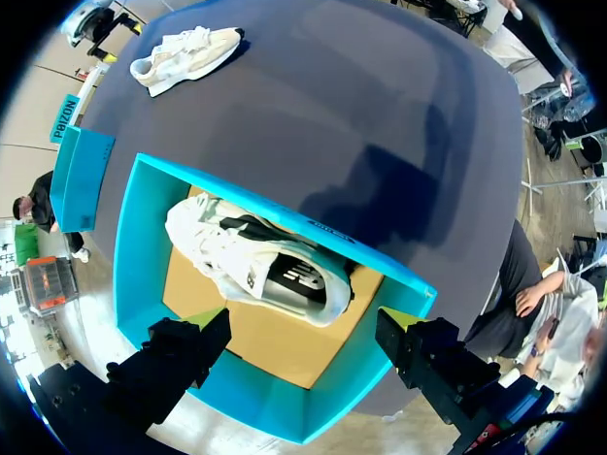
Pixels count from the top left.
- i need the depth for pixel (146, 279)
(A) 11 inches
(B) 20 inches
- A
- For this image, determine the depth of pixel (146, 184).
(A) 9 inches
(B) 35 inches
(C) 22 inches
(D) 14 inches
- A
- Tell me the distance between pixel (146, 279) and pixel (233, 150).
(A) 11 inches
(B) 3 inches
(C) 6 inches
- A
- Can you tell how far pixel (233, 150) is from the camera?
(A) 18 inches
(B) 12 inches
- B
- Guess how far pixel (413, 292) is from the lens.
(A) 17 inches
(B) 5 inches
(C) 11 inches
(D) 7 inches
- D
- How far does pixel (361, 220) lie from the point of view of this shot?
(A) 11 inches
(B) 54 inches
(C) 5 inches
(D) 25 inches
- A
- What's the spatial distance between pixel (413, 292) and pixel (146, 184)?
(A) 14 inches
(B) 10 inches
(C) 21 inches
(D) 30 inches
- A
